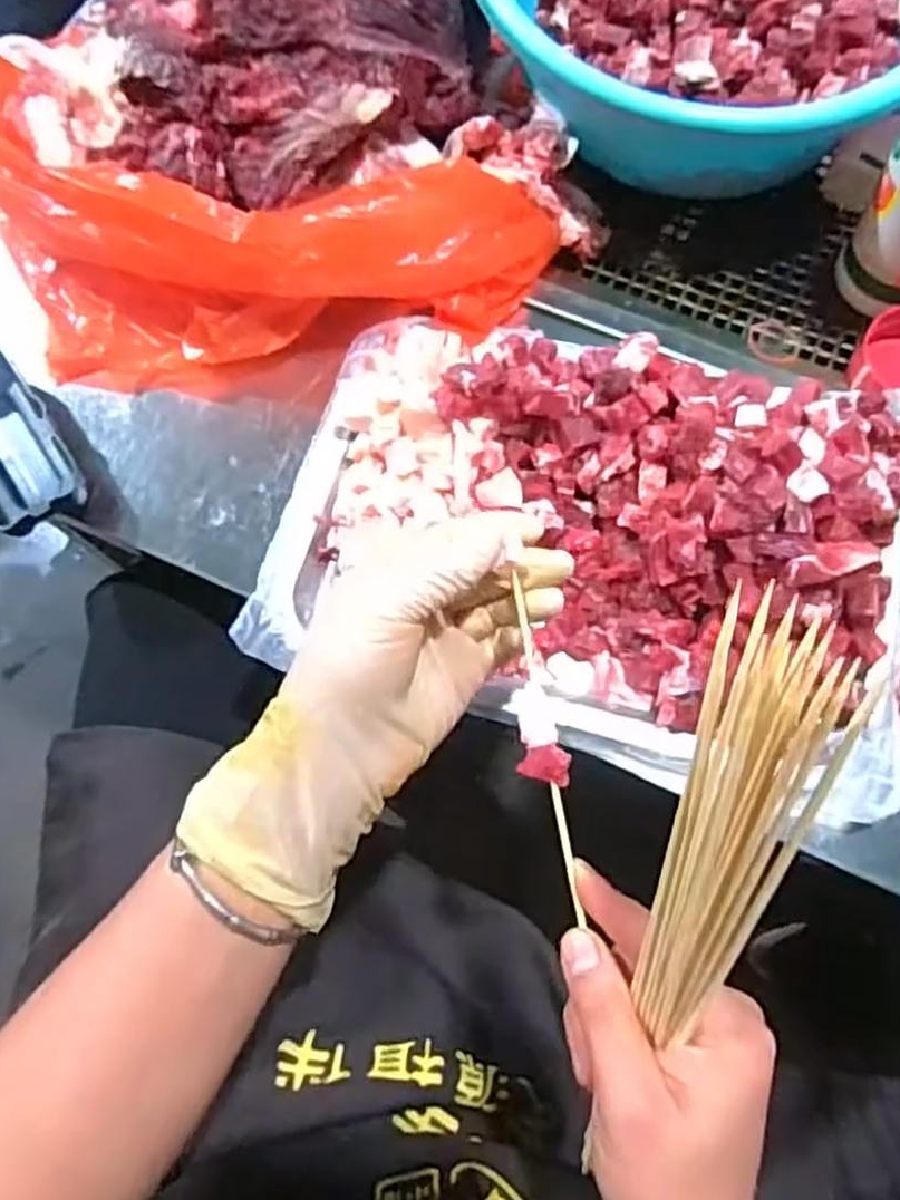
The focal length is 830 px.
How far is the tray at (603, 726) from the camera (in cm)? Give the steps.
Edges: (281, 510), (899, 735)
Physical span ~ 31.9 cm
Apparent span = sqrt((899 - 281)**2 + (735 - 510)**2) = 658 px
Depth = focal length * physical span / apparent span = 830 * 31.9 / 658 = 40.2 cm
